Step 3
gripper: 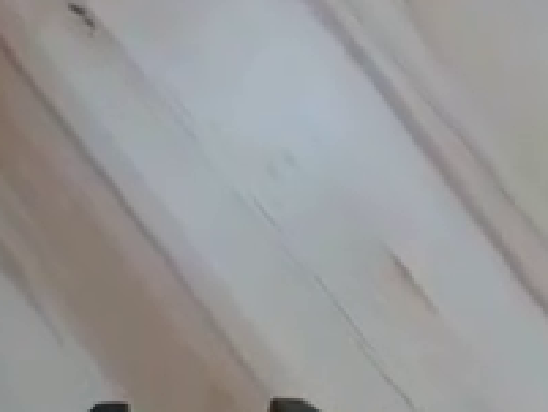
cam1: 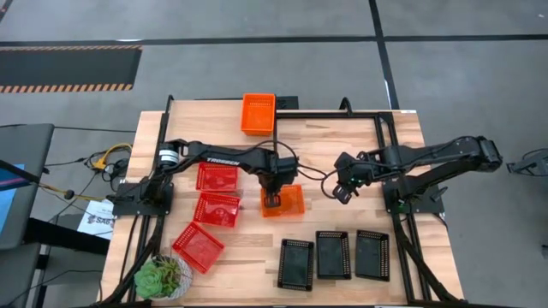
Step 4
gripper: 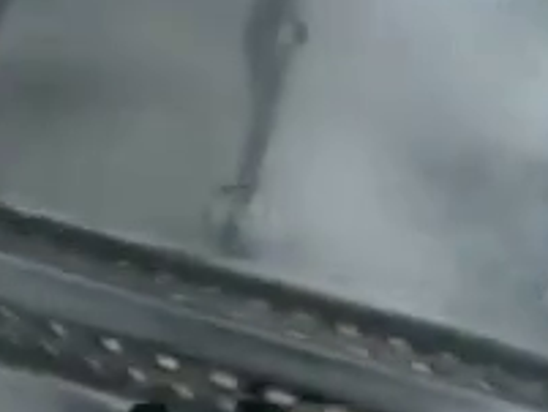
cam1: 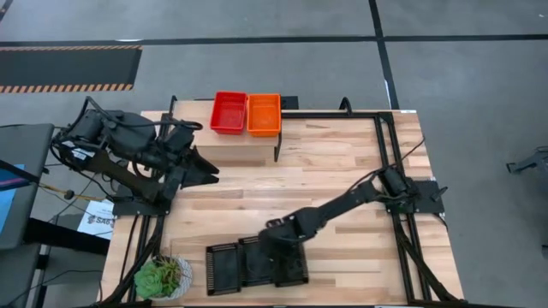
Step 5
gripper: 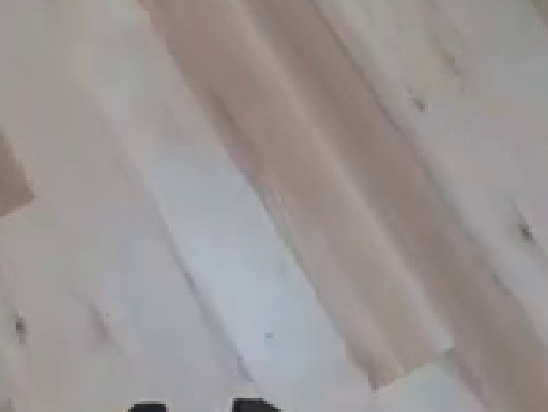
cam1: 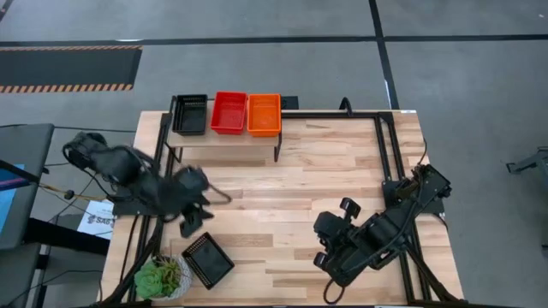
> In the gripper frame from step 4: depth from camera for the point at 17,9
162 mm
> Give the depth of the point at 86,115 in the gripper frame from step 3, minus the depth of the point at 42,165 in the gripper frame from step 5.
-132 mm
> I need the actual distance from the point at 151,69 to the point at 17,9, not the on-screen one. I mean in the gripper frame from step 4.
27 mm
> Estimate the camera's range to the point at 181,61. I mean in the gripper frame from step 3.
263 mm
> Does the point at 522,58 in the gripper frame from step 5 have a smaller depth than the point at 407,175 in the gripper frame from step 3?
No
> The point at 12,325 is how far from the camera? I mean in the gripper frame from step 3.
245 mm
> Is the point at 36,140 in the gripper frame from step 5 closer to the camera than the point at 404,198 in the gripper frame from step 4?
No
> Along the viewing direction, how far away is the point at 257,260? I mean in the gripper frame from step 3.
256 mm
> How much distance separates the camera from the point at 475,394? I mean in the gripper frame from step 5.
401 mm
